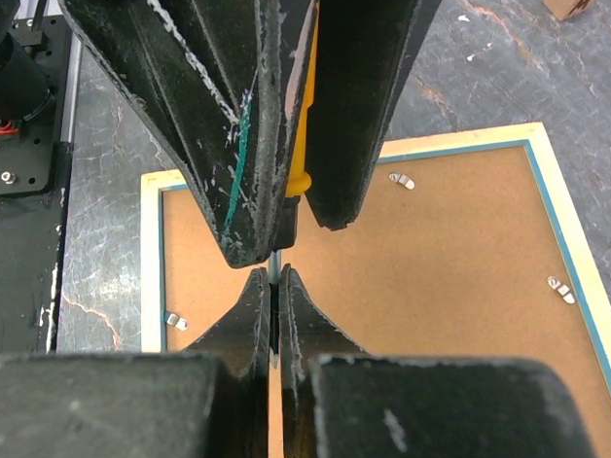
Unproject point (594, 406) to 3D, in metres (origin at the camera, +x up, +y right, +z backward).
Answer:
(-0.121, 0.196, -0.295)

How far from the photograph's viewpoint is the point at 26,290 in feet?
1.087

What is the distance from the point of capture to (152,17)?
0.301ft

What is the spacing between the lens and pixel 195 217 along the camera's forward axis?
344 mm

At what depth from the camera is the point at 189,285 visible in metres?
0.325

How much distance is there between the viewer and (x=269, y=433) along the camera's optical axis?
0.266 ft

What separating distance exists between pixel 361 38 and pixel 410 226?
0.245 meters

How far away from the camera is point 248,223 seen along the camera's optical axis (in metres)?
0.101

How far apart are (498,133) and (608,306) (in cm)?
15.3

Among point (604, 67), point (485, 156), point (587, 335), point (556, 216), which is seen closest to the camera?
point (587, 335)

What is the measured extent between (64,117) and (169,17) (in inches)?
14.25

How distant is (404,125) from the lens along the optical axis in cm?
37.9

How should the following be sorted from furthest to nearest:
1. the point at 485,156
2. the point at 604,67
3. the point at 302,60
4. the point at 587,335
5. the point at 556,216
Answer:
the point at 604,67, the point at 485,156, the point at 556,216, the point at 587,335, the point at 302,60

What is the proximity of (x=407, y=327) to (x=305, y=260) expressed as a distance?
0.296 ft

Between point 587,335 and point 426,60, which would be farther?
point 426,60

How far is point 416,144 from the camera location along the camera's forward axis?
1.183 feet

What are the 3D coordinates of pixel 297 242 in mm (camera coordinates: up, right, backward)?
(-11, -7, -335)

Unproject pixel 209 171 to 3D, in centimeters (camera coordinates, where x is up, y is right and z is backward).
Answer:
(1.4, -2.3, -10.1)

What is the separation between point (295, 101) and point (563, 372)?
310mm

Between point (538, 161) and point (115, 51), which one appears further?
point (538, 161)

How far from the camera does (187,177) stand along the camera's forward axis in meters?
0.105

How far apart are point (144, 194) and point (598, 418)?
0.373m

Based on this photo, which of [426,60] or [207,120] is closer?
[207,120]
